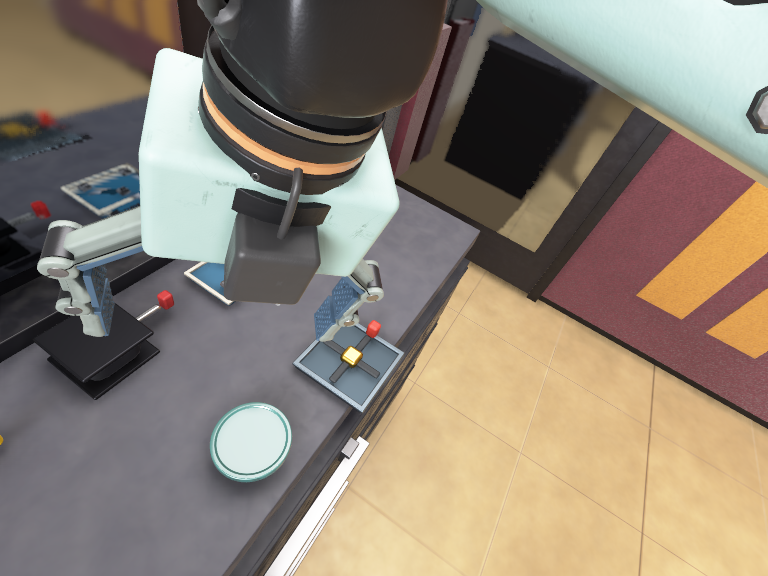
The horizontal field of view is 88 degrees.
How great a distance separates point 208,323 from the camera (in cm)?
59.4

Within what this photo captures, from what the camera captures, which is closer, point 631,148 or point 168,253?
point 168,253

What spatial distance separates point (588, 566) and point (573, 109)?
152.7 centimetres

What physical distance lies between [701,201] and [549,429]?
0.988 m

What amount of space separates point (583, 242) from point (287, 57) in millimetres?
1831

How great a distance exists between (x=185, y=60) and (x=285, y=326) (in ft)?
1.645

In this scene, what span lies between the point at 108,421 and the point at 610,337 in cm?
203.0

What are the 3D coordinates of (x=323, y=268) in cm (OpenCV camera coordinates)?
(-3.0, -1.0, 19.3)

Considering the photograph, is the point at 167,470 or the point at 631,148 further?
the point at 631,148

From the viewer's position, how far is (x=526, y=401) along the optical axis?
61.96 inches

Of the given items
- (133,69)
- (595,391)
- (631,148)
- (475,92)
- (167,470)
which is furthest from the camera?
(595,391)

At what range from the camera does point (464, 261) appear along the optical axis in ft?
3.034

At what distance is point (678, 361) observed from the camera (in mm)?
1778

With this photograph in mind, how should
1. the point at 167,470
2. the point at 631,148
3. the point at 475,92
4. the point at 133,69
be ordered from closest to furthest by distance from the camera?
the point at 167,470, the point at 133,69, the point at 631,148, the point at 475,92

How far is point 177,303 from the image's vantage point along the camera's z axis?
23.79 inches

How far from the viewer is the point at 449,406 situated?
1480 millimetres

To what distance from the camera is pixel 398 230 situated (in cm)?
84.8

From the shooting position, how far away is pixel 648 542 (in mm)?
1311

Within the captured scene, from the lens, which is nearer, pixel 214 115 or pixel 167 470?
pixel 214 115

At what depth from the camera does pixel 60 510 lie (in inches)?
16.09

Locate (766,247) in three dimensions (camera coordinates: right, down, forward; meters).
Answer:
(1.332, -0.141, 1.374)

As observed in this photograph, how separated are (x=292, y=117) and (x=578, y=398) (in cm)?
180.8

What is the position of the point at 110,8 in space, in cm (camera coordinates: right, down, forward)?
(-30.7, -31.4, 44.3)
